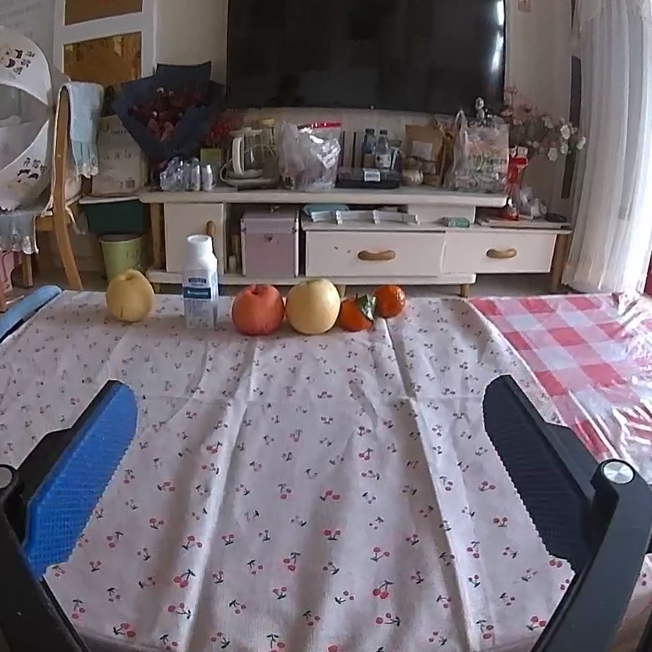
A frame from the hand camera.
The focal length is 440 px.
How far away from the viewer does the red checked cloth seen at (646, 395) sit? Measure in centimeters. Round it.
45 centimeters

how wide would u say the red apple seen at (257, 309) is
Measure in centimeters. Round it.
7 centimeters

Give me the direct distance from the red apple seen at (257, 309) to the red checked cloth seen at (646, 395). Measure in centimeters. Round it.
57 centimeters

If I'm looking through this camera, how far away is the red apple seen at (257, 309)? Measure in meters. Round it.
0.60 meters

